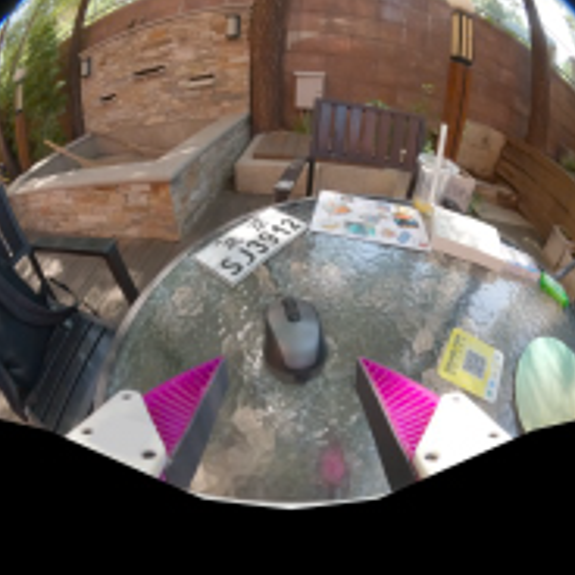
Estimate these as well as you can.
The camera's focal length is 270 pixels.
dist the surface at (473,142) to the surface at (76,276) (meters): 4.2
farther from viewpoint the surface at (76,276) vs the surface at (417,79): surface at (417,79)
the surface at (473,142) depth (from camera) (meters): 2.5
